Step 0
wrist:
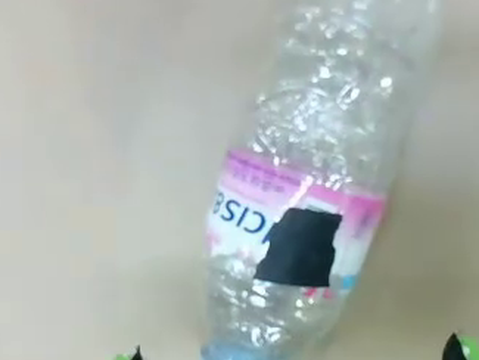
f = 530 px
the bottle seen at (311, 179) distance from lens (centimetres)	15.7
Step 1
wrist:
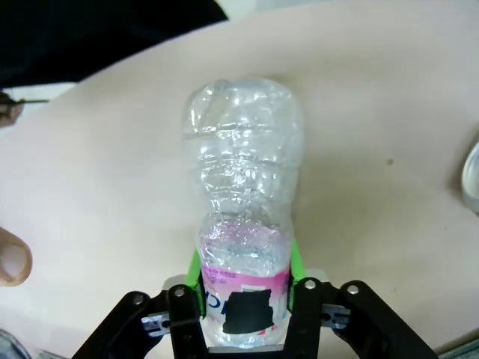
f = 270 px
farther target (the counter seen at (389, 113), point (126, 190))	point (126, 190)
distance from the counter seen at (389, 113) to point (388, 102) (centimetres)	0.6
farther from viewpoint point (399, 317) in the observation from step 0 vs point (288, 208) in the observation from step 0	point (399, 317) in the observation from step 0
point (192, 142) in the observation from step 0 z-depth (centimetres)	21.4
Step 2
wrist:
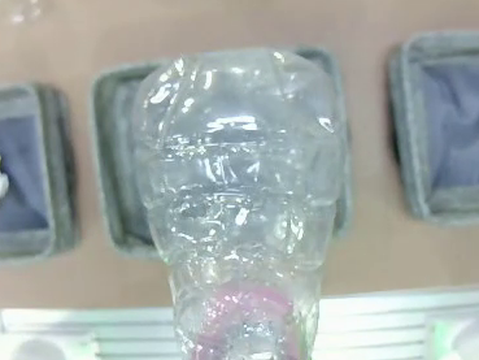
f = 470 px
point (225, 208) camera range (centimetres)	11.2
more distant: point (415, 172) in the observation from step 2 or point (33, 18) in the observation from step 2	point (33, 18) in the observation from step 2
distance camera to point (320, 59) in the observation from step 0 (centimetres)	16.2
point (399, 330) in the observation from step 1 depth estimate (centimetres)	7.1
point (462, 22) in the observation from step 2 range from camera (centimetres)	56.4
